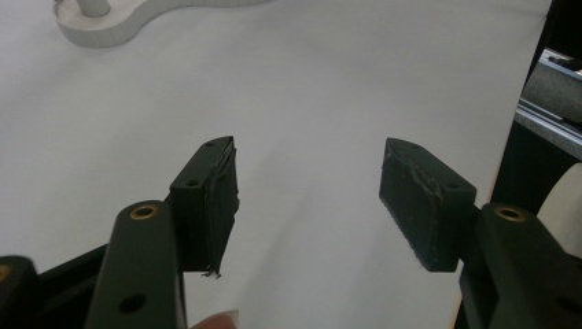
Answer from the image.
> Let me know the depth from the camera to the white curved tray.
22.9 cm
